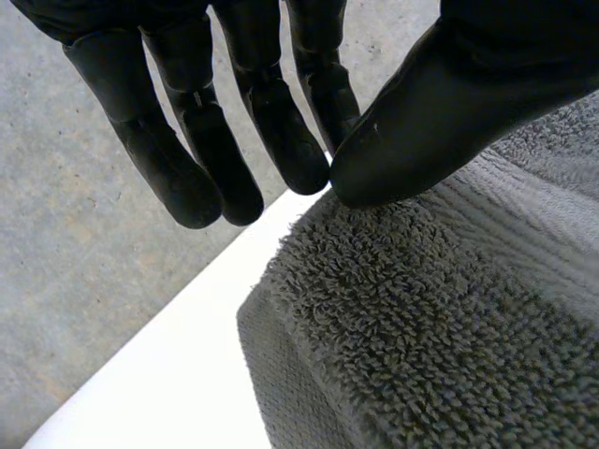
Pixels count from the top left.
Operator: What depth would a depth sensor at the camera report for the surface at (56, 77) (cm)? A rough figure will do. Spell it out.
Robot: forty-four centimetres
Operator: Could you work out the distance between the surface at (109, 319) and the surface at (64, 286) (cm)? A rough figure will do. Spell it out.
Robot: seven centimetres
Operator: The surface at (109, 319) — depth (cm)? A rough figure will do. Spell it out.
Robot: forty-nine centimetres
